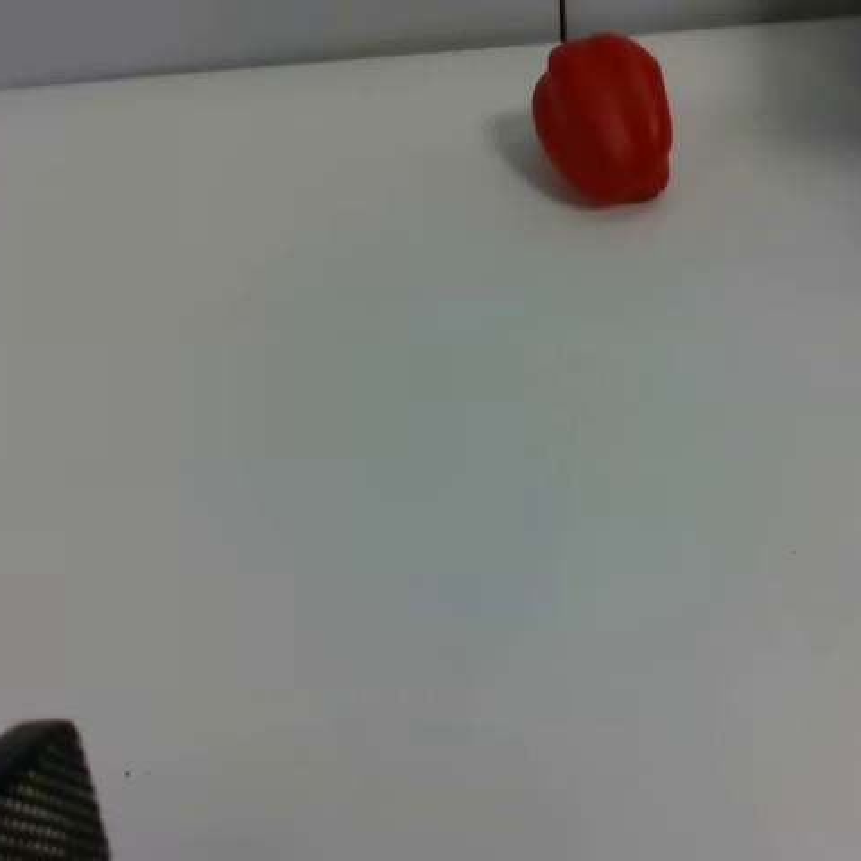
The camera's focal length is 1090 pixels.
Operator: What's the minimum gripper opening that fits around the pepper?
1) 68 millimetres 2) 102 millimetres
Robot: 1
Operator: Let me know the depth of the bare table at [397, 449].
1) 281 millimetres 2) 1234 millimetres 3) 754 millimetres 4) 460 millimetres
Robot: 4
